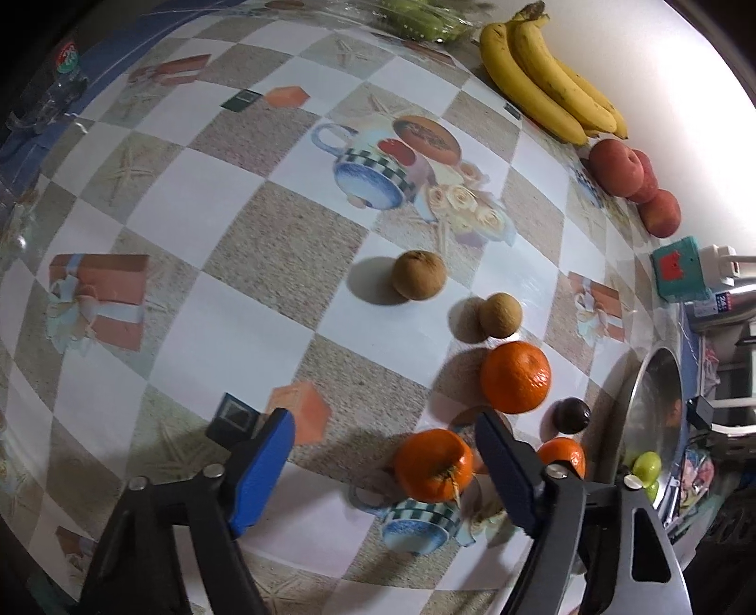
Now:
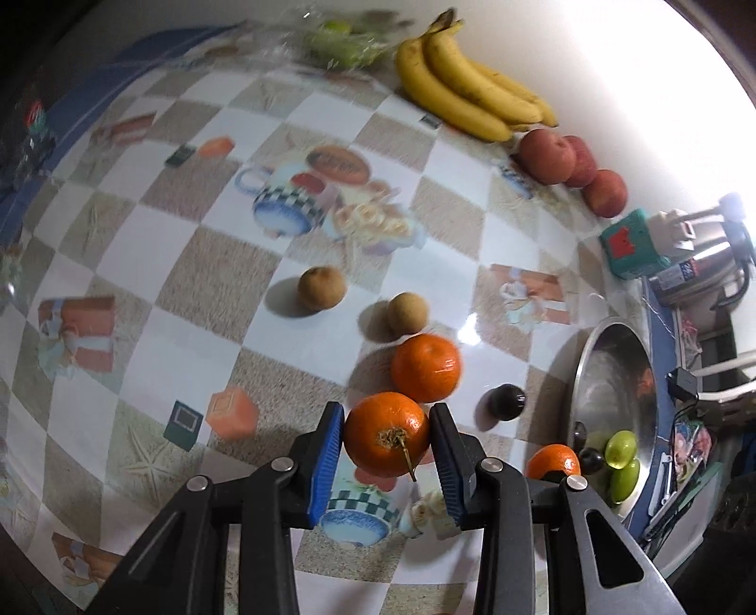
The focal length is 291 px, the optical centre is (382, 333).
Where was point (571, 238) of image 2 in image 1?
[630, 253]
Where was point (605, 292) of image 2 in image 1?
[653, 312]
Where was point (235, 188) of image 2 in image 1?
[311, 144]
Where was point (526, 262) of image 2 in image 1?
[595, 273]
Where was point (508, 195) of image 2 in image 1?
[583, 201]
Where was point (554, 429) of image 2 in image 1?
[598, 443]
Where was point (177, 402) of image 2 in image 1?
[227, 395]
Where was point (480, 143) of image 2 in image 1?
[557, 142]
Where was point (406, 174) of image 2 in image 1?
[495, 162]
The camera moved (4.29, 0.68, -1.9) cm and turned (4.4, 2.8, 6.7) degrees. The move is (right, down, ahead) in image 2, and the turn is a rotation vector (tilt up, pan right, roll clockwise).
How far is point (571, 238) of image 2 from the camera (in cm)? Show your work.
Same point in image 1: (630, 253)
Lens distortion: too large to triangulate
Estimated depth ≈ 27.9 cm
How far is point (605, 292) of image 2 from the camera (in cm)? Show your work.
Same point in image 1: (653, 312)
Lens distortion: too large to triangulate
Estimated depth ≈ 28.5 cm
